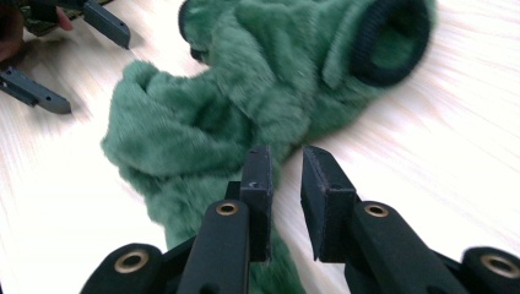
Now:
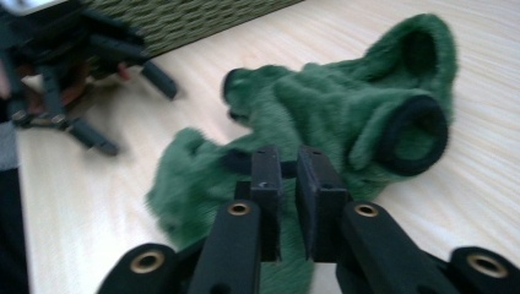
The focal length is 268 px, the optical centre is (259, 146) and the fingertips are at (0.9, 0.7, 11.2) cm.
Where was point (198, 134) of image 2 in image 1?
[147, 64]
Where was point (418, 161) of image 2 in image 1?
[399, 68]
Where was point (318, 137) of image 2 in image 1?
[287, 55]
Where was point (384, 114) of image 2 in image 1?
[357, 15]
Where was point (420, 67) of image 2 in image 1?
out of view
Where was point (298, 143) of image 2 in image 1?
[266, 68]
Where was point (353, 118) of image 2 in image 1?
[324, 26]
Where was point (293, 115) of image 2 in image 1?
[258, 39]
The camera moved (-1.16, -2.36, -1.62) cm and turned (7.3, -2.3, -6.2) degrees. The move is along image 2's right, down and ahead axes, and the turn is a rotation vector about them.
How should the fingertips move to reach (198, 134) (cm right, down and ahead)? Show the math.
Match in image 1: (147, 64)
Lens distortion: small
Corrected for the turn = (147, 64) rotated by (-7.3, 2.3, 6.2) degrees = (170, 91)
Shift in y = 91 - 134 = -43 px
Pixels from centre = 91 - 146 = -55 px
Depth = (focal length * move down - pixels from centre * move ahead) / shift = (268 * (-2.36) - (-55) * (-1.62)) / (-43) = (-632.48 - 89.1) / (-43) = -721.58 / (-43) = 16.8 cm
Right of the camera = (x - centre x) * depth / focal length = (198 - 259) * 16.8 / 268 = -3.8 cm
Down from the camera = (y - centre y) * depth / focal length = (134 - 146) * 16.8 / 268 = -0.8 cm
From the fingertips = (right, down, depth) - fingertips = (-3.8, -0.8, 16.8) - (0.9, 0.7, 11.2) = (-4.7, -1.5, 5.6) cm
Is that point where the fingertips would close? no
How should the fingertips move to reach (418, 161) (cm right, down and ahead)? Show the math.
Match in image 1: (399, 68)
Lens distortion: small
Corrected for the turn = (399, 68) rotated by (-7.3, 2.3, 6.2) degrees = (415, 118)
Shift in y = 118 - 161 = -43 px
Pixels from centre = 118 - 146 = -28 px
Depth = (focal length * move down - pixels from centre * move ahead) / shift = (268 * (-2.36) - (-28) * (-1.62)) / (-43) = (-632.48 - 45.36) / (-43) = -677.84 / (-43) = 15.8 cm
Right of the camera = (x - centre x) * depth / focal length = (418 - 259) * 15.8 / 268 = 9.4 cm
Down from the camera = (y - centre y) * depth / focal length = (161 - 146) * 15.8 / 268 = 0.9 cm
From the fingertips = (right, down, depth) - fingertips = (9.4, 0.9, 15.8) - (0.9, 0.7, 11.2) = (8.5, 0.2, 4.6) cm
Is that point where the fingertips would close? no
